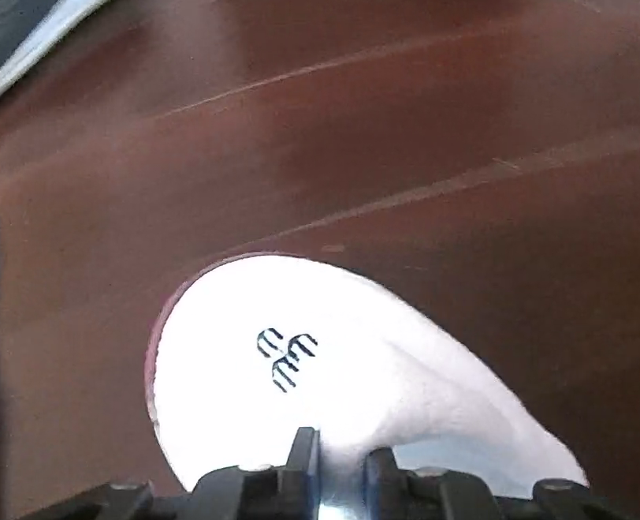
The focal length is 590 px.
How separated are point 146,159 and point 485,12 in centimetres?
22.6

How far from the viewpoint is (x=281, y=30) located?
1.165 feet

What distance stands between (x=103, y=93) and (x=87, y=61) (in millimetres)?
49

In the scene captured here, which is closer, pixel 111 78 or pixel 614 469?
pixel 614 469

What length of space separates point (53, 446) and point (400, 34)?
29.7 cm

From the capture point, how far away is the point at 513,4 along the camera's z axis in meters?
0.339

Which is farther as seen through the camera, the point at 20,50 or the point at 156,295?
the point at 20,50

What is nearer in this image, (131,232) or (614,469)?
(614,469)

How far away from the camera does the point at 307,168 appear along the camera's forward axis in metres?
0.292

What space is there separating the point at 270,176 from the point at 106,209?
0.093m

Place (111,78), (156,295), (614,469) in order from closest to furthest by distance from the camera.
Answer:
(614,469)
(156,295)
(111,78)

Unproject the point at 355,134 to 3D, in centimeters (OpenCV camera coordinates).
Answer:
(1.8, -6.5, 29.9)

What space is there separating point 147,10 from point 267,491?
39.9cm

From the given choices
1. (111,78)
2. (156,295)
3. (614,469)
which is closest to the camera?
(614,469)

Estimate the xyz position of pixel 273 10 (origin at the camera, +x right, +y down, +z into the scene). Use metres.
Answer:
(-0.033, -0.169, 0.369)

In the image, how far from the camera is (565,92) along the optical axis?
29.5 cm

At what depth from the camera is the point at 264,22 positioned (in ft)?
1.193

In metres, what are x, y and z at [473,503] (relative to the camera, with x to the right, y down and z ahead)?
(0.023, 0.037, 0.081)

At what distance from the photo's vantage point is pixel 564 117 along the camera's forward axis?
0.286 metres

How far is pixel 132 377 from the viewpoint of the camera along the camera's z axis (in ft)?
0.820

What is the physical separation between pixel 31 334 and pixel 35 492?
8.1cm

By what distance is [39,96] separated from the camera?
371mm

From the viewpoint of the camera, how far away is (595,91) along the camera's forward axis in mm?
293
